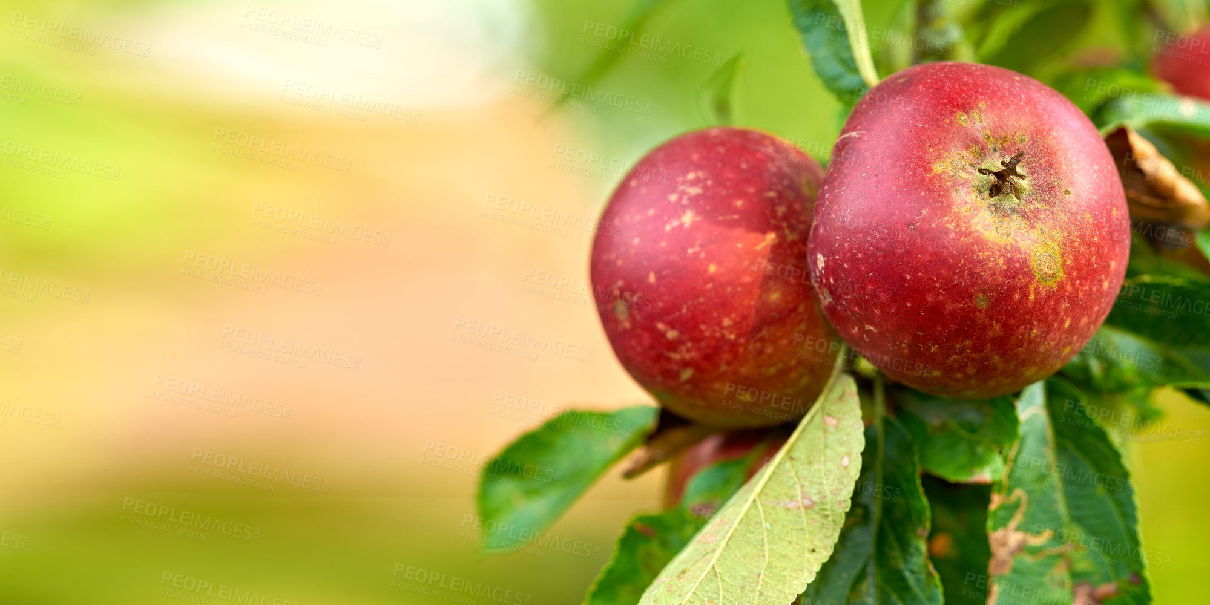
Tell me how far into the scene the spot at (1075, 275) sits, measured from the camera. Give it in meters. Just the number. 0.206
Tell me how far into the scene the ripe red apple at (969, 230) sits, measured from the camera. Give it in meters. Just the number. 0.202
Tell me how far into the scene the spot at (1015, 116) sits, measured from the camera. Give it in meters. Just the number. 0.212
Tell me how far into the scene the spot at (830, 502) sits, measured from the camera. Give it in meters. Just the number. 0.226
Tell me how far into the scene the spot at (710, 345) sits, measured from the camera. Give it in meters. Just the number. 0.252
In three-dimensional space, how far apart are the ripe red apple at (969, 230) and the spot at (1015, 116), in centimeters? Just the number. 3.0
